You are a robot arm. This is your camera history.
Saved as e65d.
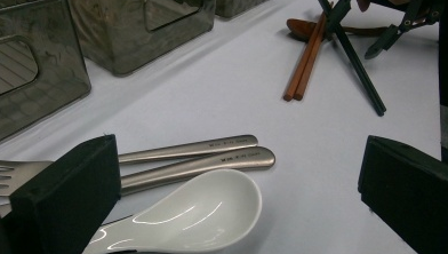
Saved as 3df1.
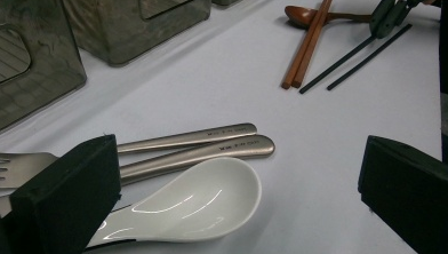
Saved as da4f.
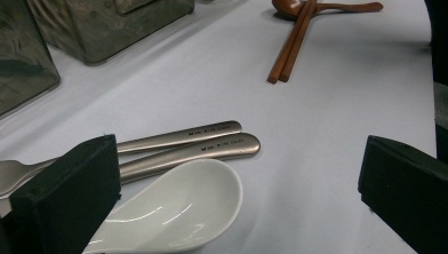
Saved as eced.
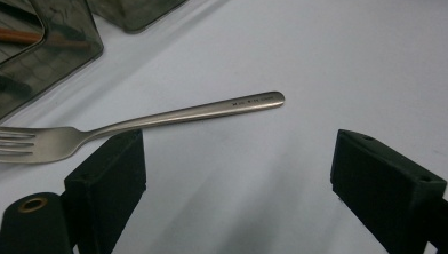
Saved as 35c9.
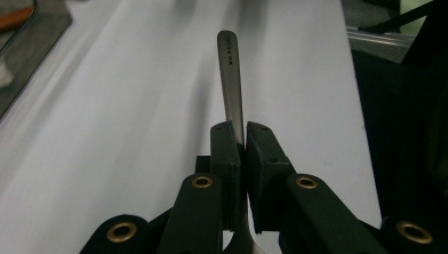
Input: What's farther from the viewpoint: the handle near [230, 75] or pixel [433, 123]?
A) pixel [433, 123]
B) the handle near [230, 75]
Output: A
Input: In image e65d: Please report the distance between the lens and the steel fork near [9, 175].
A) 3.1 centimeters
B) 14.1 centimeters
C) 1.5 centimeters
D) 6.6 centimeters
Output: B
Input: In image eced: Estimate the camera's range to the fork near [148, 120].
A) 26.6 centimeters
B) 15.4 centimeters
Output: B
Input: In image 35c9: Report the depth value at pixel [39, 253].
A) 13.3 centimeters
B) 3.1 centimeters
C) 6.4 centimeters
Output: A
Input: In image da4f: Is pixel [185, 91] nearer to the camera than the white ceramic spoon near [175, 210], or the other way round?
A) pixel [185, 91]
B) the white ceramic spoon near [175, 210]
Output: B
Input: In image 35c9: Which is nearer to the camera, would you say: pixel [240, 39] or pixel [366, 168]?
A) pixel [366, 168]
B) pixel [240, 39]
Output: A
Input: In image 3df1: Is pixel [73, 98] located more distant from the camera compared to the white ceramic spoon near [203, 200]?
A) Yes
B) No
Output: A
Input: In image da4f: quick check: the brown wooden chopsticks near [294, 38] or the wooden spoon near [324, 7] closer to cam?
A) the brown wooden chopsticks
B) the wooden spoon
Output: A
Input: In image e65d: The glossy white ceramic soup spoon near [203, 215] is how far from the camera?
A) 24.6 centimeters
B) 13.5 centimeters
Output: B
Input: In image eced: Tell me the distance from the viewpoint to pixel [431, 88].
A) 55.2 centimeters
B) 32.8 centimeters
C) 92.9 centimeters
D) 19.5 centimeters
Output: D
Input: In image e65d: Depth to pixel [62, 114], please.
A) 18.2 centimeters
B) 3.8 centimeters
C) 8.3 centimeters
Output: A
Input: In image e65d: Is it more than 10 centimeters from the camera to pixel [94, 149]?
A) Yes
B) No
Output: B
